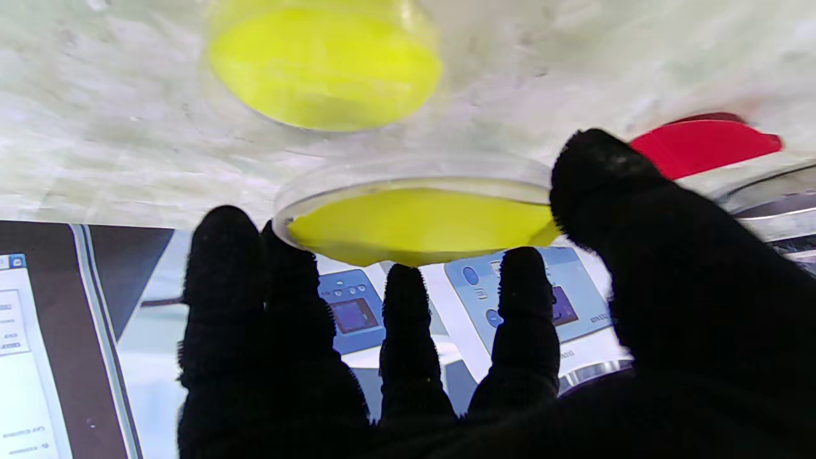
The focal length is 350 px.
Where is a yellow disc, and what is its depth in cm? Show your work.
Position in the image: (329, 69)
Edges: (211, 65), (440, 73)
Size in the image = √((440 − 211)² + (73 − 65)²) = 229 px
Physical size ≈ 8.4 cm
Distance from the camera = focal length × physical size ÷ size in the image = 350 × 8.4 ÷ 229 = 12.8 cm
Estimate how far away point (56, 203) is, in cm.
23.7
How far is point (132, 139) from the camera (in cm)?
16.7
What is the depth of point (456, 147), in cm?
20.2
